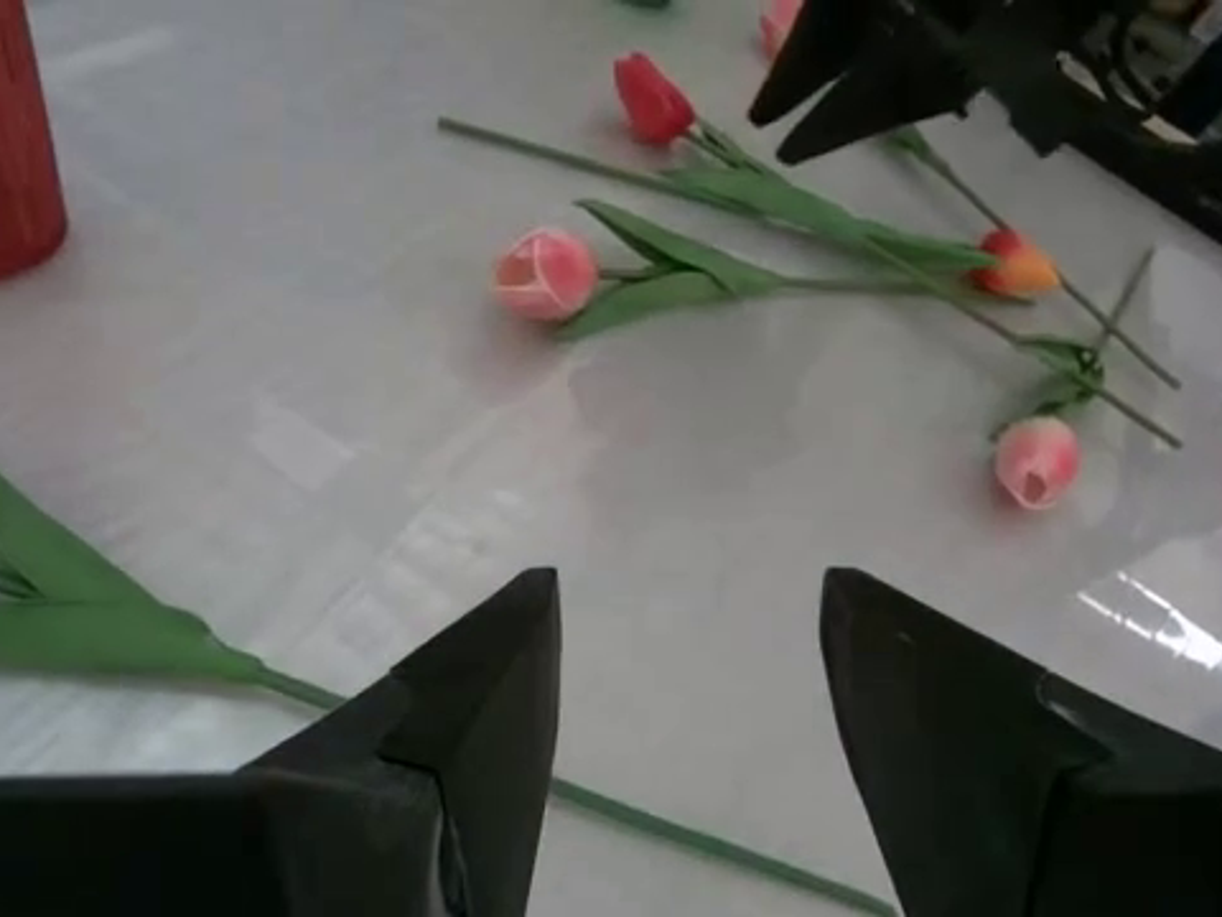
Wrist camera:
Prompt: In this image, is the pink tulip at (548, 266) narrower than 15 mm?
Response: no

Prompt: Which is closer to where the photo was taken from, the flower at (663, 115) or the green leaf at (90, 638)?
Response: green leaf

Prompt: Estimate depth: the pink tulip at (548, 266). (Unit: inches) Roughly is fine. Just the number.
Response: 11

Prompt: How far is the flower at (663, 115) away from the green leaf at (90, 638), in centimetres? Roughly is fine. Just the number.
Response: 33

